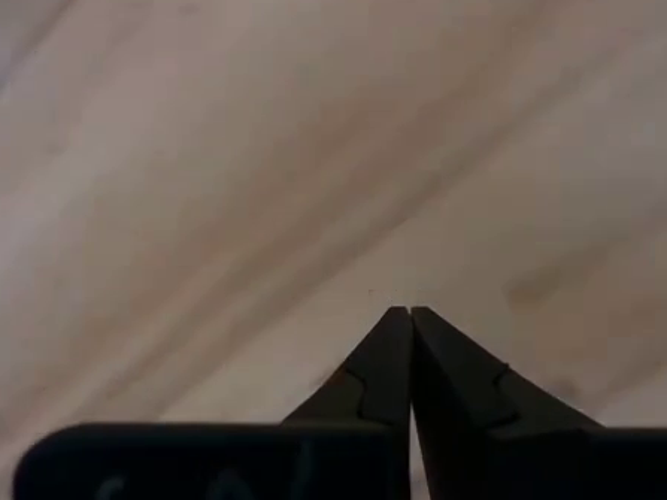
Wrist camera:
Question: how much further back is the spot at pixel (191, 121) compared to the spot at pixel (619, 203)
(Unit: centimetres) Digits only.
Answer: 3.0

Question: From where the camera sits, does the spot at pixel (2, 384) lie nearer than the spot at pixel (430, 21)?
Answer: no

Question: delta depth the spot at pixel (23, 108) vs the spot at pixel (517, 247) in centimetres? Digits only.
Answer: 3.8

Question: Estimate how far from the lens the spot at pixel (5, 217) is. (Unit: centimetres) Digits only.
Answer: 16.7

Question: Taking depth into account, what's the distance between the spot at pixel (2, 384) and the spot at pixel (619, 203) in centimetres? Digits only.
Answer: 20.0

